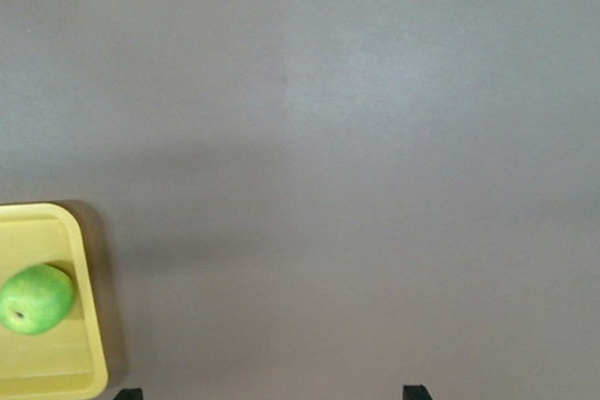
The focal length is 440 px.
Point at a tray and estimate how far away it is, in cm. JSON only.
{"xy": [6, 382], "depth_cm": 58.6}
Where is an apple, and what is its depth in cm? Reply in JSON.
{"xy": [35, 297], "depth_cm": 49.5}
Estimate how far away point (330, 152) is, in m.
0.54
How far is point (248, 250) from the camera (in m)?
0.56
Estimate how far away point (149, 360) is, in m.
0.60
